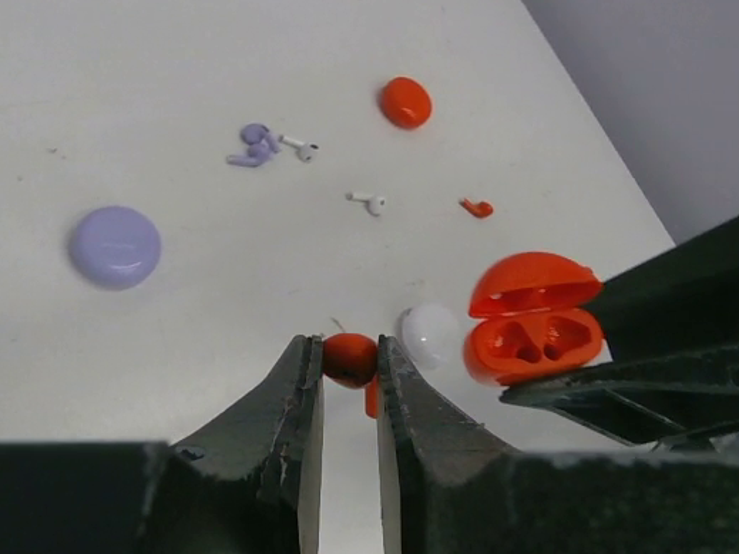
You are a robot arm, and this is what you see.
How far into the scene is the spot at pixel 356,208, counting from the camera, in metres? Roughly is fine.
Maybe 0.45 m.
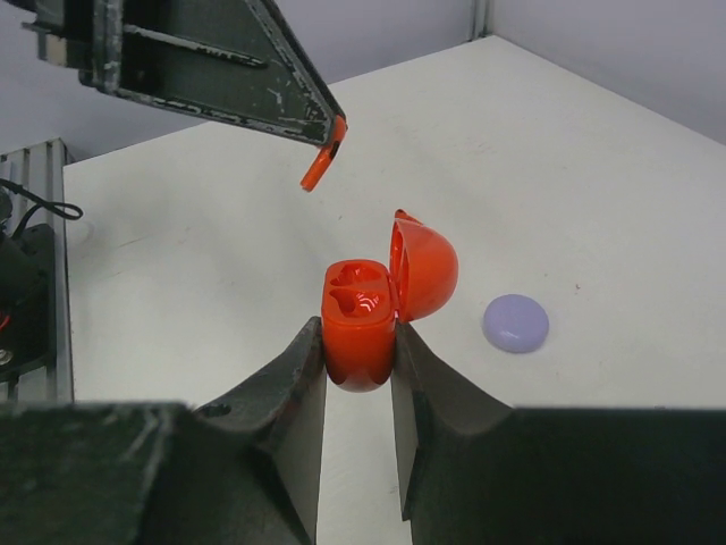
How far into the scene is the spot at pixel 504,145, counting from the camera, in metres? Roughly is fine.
Maybe 0.53 m.
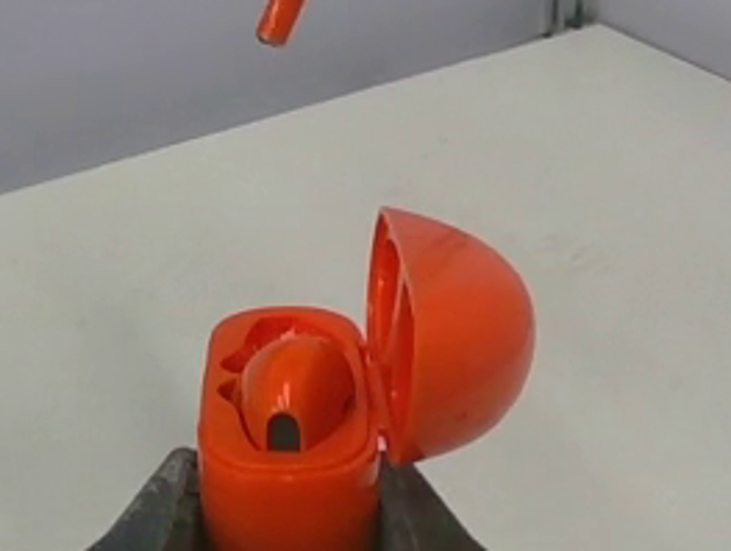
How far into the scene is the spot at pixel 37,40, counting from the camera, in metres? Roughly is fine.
Maybe 0.75 m.
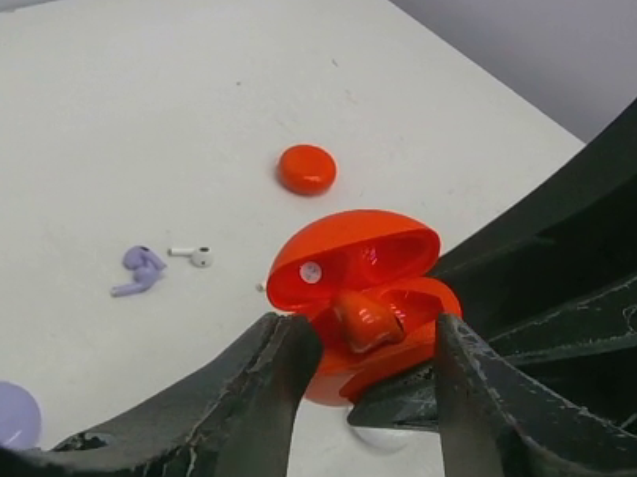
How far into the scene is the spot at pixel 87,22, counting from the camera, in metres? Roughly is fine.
Maybe 0.61 m.
